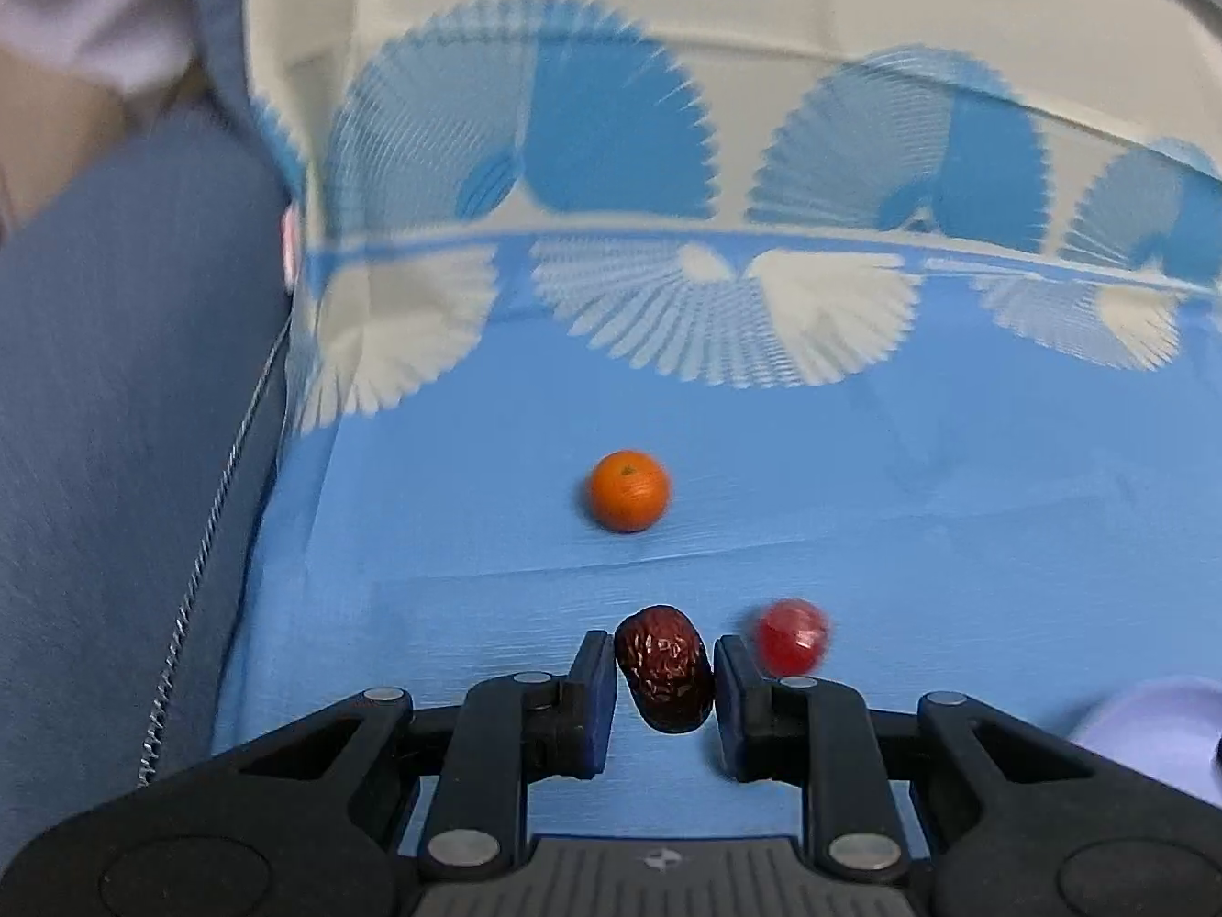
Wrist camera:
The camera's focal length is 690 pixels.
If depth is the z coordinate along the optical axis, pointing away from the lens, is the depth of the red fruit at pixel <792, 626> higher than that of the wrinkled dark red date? Yes
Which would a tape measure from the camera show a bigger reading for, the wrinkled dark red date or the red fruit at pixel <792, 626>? The red fruit
